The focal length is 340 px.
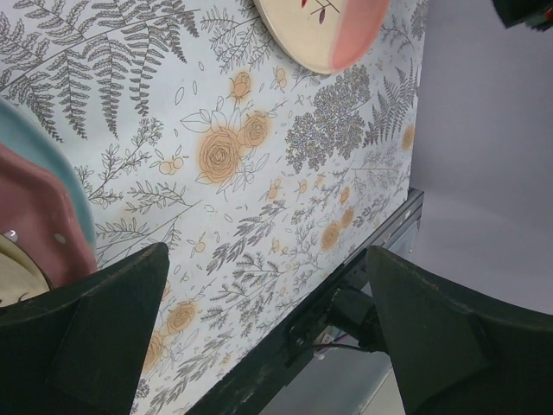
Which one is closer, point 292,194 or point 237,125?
point 237,125

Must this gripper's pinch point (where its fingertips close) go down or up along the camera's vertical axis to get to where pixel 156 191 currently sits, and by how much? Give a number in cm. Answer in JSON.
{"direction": "up", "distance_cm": 3.1}

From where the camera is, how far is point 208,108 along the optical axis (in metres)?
0.246

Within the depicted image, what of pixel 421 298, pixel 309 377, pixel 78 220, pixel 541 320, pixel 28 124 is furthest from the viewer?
pixel 309 377

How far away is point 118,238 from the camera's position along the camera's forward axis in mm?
225

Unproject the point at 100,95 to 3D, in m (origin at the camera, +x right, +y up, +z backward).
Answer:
(-0.096, 0.065, -0.191)

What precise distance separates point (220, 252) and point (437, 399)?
0.232m

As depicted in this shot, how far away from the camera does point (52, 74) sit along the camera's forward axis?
6.74 inches

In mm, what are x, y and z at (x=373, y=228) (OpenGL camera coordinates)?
(163, -28, -532)

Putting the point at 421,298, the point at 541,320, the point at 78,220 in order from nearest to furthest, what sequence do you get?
the point at 541,320
the point at 421,298
the point at 78,220

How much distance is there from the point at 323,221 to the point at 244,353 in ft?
0.580

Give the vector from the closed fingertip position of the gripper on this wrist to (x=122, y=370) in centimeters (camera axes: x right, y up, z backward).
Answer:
(-4.5, -3.2, 4.5)

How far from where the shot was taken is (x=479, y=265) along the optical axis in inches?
24.88

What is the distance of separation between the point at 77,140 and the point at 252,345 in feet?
0.945

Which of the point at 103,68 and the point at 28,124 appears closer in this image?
the point at 28,124

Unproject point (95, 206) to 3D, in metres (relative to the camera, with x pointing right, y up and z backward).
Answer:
(-0.108, 0.003, -0.208)

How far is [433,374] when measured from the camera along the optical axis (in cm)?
8.9

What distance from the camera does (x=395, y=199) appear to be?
55.9cm

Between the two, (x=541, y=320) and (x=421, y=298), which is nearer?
(x=541, y=320)

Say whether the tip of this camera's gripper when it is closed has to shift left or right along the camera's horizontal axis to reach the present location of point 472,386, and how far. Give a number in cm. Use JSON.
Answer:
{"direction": "right", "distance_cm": 4.5}

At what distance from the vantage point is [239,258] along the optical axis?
0.321 meters

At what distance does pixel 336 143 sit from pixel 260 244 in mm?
145

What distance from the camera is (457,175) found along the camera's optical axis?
0.573 meters

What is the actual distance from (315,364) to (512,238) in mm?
391

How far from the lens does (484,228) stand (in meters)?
0.588

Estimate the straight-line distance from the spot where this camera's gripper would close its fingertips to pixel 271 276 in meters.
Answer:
0.225

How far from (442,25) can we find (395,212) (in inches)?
11.34
